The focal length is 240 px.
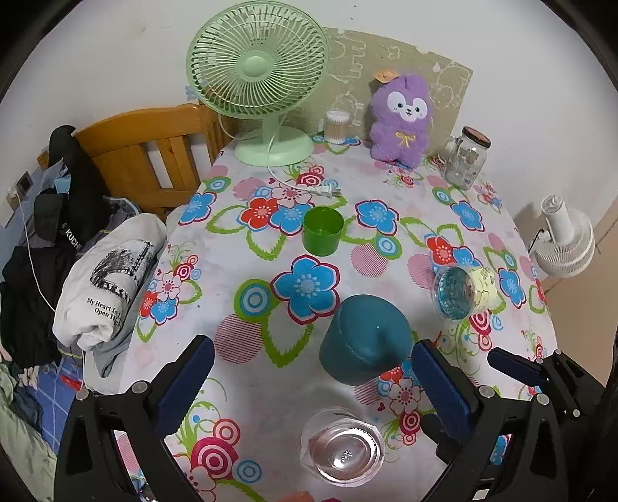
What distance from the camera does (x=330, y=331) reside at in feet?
0.58

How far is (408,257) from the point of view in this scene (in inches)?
12.98

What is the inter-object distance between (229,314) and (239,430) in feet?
0.44

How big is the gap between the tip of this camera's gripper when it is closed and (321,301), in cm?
15.4

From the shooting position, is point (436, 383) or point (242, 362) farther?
point (242, 362)

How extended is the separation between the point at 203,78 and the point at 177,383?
393 millimetres

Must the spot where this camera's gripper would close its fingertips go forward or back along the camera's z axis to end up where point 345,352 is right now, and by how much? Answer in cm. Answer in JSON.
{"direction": "forward", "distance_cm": 3.0}

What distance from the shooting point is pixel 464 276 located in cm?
25.4

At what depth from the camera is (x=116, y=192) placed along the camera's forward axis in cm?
62.2

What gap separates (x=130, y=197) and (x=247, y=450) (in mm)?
876

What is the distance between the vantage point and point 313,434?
15.1 cm

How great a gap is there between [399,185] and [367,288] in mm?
254

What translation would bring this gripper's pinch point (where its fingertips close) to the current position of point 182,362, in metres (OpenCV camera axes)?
(-0.053, 0.004, -0.048)

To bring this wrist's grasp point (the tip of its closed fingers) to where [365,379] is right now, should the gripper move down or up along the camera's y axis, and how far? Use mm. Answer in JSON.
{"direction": "down", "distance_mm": 60}

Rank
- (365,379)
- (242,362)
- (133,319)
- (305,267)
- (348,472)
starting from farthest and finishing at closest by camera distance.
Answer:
(133,319) → (305,267) → (242,362) → (365,379) → (348,472)

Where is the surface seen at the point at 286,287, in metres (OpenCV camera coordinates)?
(-0.030, 0.022, 0.291)

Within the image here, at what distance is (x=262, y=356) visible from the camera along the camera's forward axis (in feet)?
0.80

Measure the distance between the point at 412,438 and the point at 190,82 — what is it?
0.57 meters

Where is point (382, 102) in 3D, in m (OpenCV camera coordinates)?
(0.148, -0.348, 0.388)

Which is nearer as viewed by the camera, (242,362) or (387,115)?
(242,362)

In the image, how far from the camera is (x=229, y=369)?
0.759 ft

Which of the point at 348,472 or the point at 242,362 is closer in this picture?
the point at 348,472

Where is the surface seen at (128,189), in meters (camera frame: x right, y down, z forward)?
(-0.645, -0.285, 0.620)

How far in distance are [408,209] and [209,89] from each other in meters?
0.39

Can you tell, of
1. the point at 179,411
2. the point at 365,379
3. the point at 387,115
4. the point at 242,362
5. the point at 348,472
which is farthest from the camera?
the point at 387,115

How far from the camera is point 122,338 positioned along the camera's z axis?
1.124 ft

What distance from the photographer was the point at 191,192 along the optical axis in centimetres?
65.5
